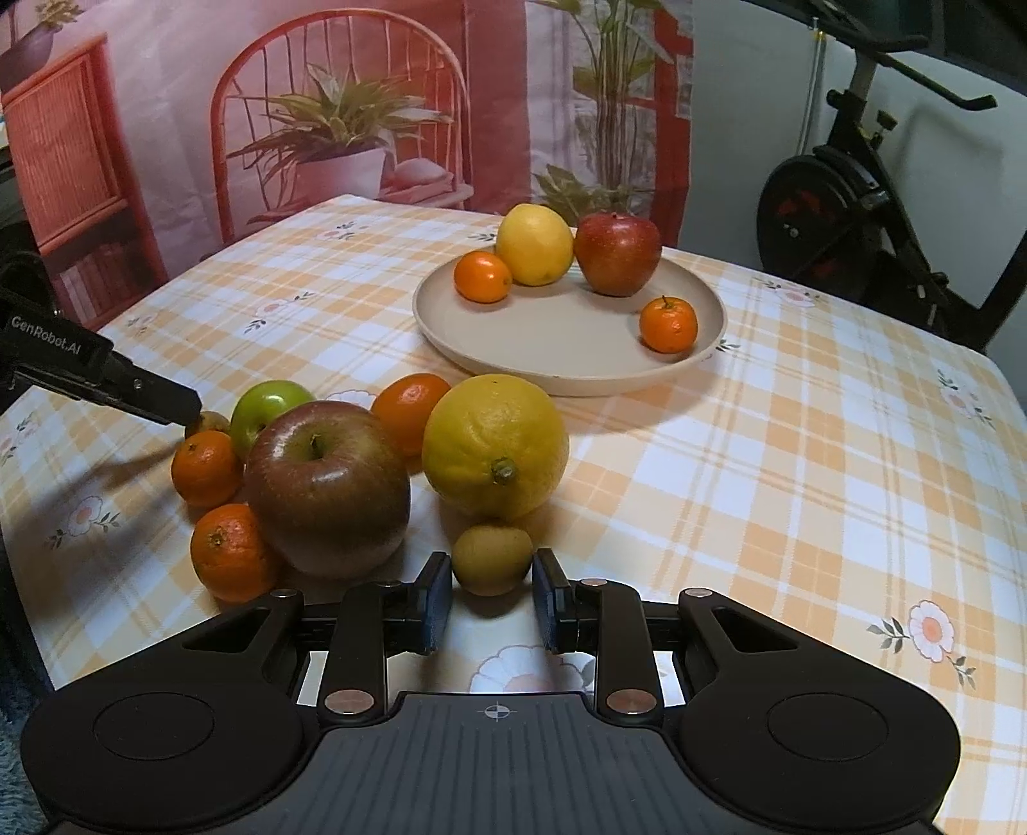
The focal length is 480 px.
Suppose someone pokes the green apple at (273,398) so it slides left in the picture; does it go toward the centre or away from the centre of the frame? Format: JSON
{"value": "away from the centre"}
If someone wrongly assumed the green apple at (273,398) and the red apple at (615,247) were equally far from the camera, would they underestimate or overestimate how big the green apple at (273,398) is compared with the red apple at (615,247)? Format: JSON
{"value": "overestimate"}
Would choosing the green apple at (273,398) be an error if the request was for whichever of the green apple at (273,398) and the lemon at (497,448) is further left in the image? Format: JSON
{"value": "no"}
